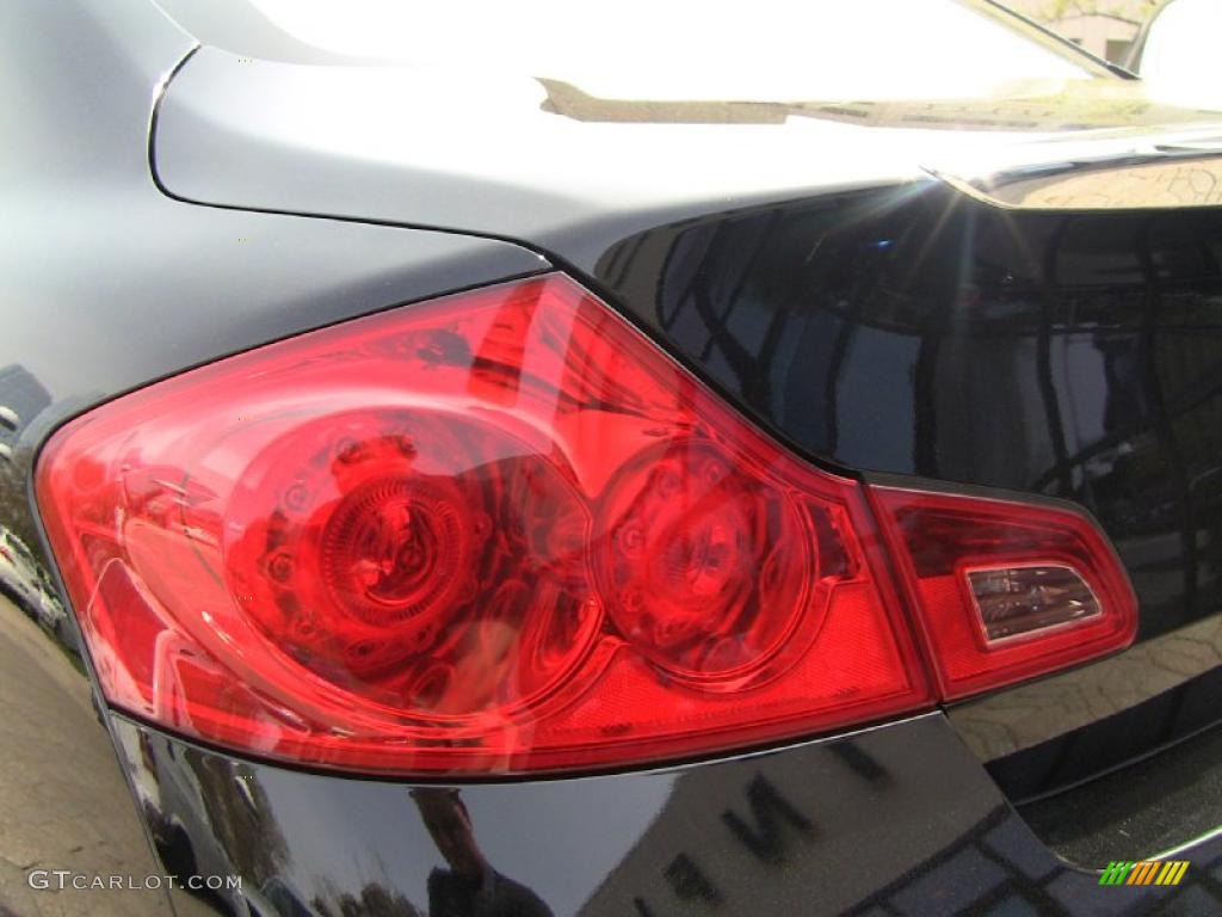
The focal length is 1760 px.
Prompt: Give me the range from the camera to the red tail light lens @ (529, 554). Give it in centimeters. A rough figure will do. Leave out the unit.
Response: 80

